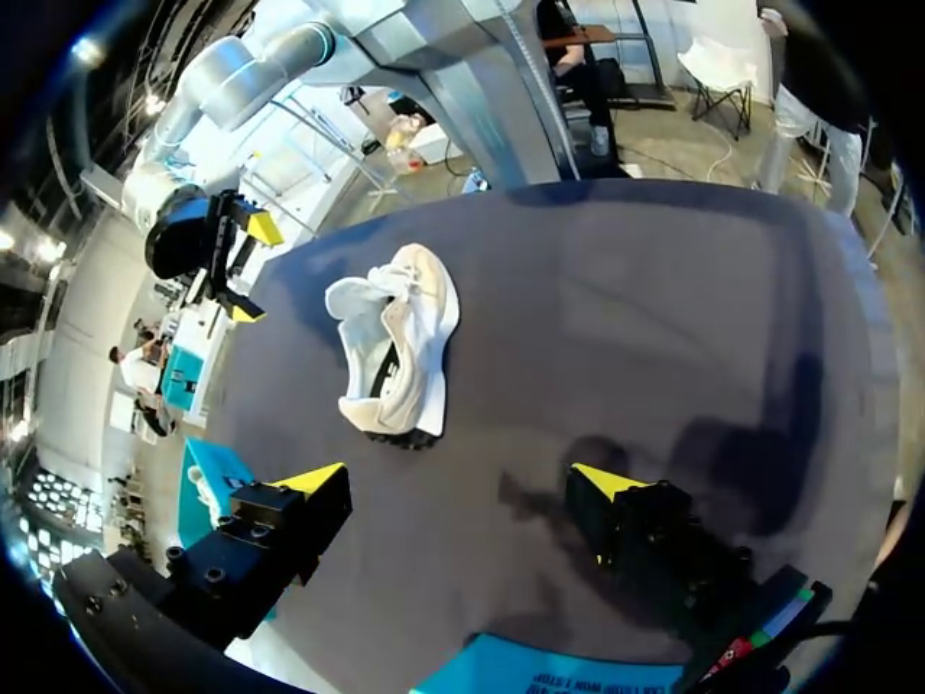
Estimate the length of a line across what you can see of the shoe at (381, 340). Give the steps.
Real size ≈ 13.3 cm
Edges: (341, 340), (447, 340)
Apparent size = 447 - 341 = 106 px
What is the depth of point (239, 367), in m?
0.742
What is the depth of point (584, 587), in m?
0.223
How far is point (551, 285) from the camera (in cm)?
37.0
